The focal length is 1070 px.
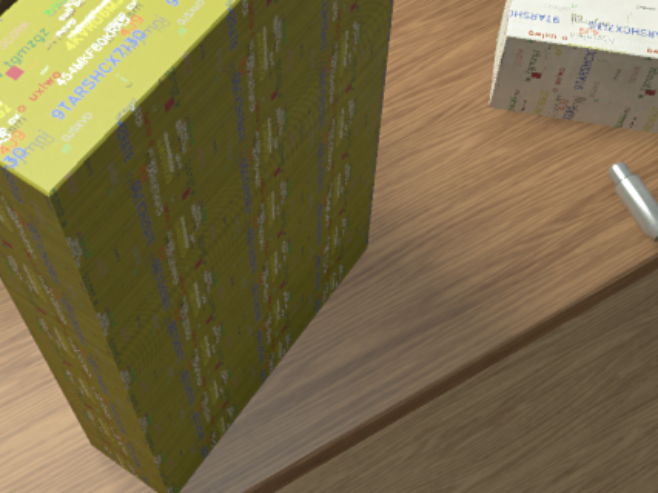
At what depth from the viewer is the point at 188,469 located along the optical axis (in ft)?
1.896

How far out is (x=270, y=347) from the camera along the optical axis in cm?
59.0

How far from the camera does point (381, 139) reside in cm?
70.2

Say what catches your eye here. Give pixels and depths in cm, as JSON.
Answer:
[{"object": "plug", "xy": [640, 202], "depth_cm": 66.3}, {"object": "box", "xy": [181, 142], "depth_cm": 35.8}]

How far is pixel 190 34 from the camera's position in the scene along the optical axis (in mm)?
332

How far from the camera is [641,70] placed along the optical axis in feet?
2.153

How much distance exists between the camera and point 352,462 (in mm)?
1404

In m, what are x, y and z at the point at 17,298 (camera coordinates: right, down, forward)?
(-0.124, 0.021, 0.428)

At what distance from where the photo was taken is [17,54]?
0.327 meters

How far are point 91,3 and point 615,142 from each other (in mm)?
452

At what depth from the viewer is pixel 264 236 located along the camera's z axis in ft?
1.582

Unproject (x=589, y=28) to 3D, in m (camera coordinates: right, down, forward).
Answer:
(0.159, -0.133, 0.654)

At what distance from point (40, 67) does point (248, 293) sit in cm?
20.3
